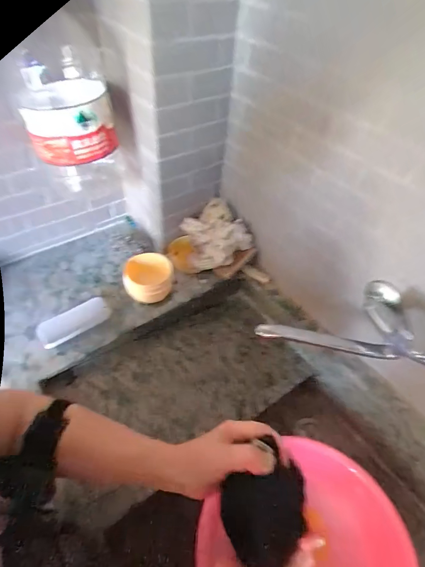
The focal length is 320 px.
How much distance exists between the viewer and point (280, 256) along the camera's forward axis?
0.763m

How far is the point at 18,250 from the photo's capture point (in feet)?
2.553

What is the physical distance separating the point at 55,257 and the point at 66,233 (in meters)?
0.072

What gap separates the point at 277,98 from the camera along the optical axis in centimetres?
60.7

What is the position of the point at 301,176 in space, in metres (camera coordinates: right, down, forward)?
(0.174, -0.208, 0.631)

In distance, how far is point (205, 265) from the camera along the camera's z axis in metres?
0.802

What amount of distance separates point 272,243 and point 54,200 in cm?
51.6

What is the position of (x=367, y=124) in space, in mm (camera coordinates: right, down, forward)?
(228, -235, 480)

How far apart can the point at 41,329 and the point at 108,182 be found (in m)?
0.334

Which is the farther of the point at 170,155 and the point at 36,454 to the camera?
the point at 170,155

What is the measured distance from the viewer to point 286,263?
0.753 meters

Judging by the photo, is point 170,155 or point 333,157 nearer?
point 333,157

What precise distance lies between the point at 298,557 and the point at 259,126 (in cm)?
69.6

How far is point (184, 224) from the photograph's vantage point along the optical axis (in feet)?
2.647

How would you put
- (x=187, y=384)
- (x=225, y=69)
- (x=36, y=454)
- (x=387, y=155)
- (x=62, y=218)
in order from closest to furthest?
1. (x=36, y=454)
2. (x=387, y=155)
3. (x=225, y=69)
4. (x=187, y=384)
5. (x=62, y=218)

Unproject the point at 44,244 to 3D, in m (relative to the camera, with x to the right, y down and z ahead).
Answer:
(-0.423, -0.099, 0.818)

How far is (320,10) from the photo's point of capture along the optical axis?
42.5 centimetres

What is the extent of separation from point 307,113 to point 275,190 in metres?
0.166

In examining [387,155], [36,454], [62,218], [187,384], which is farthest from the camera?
[62,218]

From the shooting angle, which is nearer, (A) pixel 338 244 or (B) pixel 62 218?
(A) pixel 338 244

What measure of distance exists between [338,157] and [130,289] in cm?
48.2

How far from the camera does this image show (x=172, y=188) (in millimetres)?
722

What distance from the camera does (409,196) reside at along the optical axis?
1.639 feet
